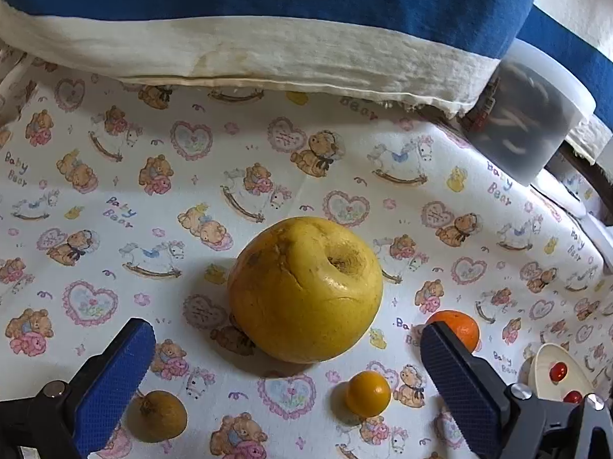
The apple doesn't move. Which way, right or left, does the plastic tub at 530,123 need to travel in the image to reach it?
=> left
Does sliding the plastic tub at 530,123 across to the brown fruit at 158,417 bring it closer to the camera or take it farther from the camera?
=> closer
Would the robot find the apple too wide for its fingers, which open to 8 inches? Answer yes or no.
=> no
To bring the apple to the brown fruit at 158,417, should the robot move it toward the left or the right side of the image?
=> left
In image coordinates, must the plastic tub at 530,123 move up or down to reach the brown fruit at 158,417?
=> down
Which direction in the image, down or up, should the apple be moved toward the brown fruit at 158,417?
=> down
